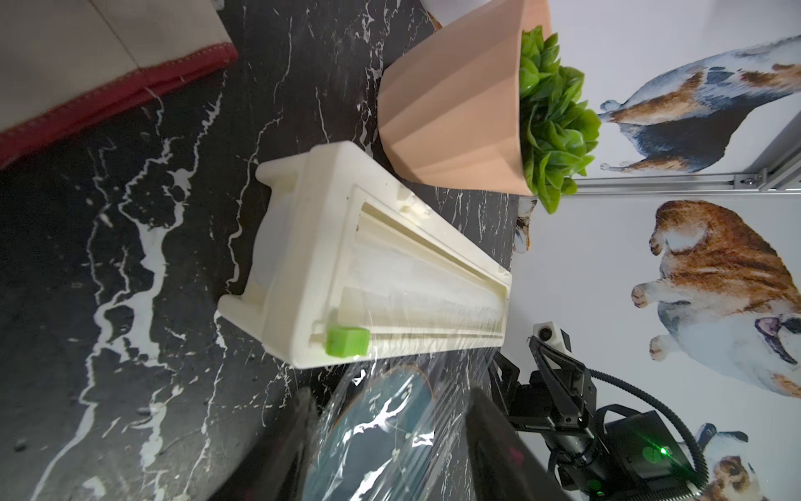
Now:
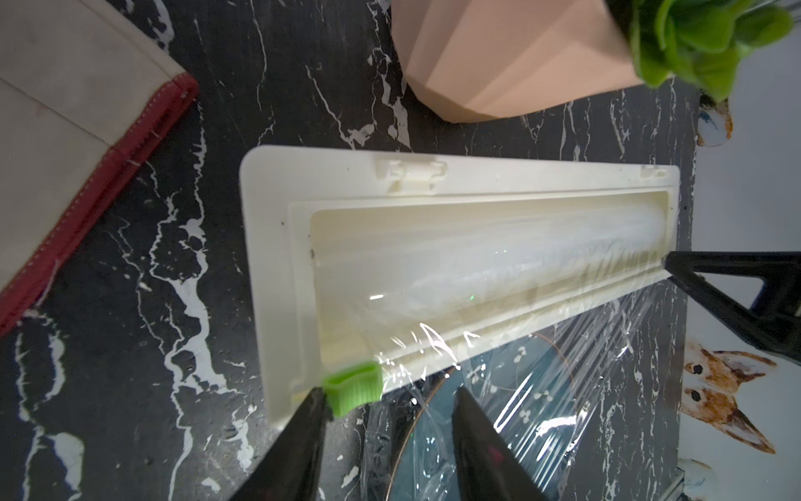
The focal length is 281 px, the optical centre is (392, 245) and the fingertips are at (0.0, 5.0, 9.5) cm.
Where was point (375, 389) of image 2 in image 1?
[361, 348]
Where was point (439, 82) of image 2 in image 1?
[403, 147]
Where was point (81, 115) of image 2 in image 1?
[128, 29]
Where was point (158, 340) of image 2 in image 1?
[97, 286]
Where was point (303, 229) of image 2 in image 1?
[358, 209]
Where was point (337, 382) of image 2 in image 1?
[344, 330]
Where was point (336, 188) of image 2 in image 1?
[377, 193]
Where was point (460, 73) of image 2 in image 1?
[423, 146]
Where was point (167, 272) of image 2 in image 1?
[138, 213]
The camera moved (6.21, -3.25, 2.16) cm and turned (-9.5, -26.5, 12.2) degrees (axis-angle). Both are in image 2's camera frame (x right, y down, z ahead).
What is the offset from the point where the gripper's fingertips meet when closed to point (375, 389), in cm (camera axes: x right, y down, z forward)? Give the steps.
Same point in image 1: (361, 348)
Lens distortion: small
Corrected for the turn = (361, 348) rotated by (9.5, 26.5, -12.2) degrees = (512, 293)
Parallax in x = 512 - 375 = 137 px
Pixels from centre = 512 - 392 = 120 px
Depth = (focal length × move right - pixels from centre × move ahead) / parallax = (281 × 6.21 - 120 × 2.16) / 137 = (1745.01 - 259.2) / 137 = 1485.81 / 137 = 10.8 cm
Right of the camera ≈ -0.6 cm
Down from the camera ≈ 5.2 cm
Offset = (right, down, depth) - fingertips = (-0.6, 5.2, 10.8) - (0.0, 5.0, 9.5) = (-0.6, 0.2, 1.3) cm
Between the fingers? maybe
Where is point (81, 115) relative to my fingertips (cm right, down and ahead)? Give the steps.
Same point in image 1: (128, 29)
Lens distortion: small
Corrected for the turn = (128, 29) rotated by (9.5, 26.5, -12.2) degrees = (259, 64)
Parallax in x = 259 - 81 = 178 px
Pixels from centre = 259 - 392 = -133 px
Depth = (focal length × move right - pixels from centre × move ahead) / parallax = (281 × 6.21 - (-133) × 2.16) / 178 = (1745.01 - (-287.28)) / 178 = 2032.29 / 178 = 11.4 cm
Right of the camera ≈ -12.7 cm
Down from the camera ≈ -5.0 cm
Offset = (right, down, depth) - fingertips = (-12.7, -5.0, 11.4) - (0.0, 5.0, 9.5) = (-12.7, -10.0, 1.9) cm
Between the fingers? no
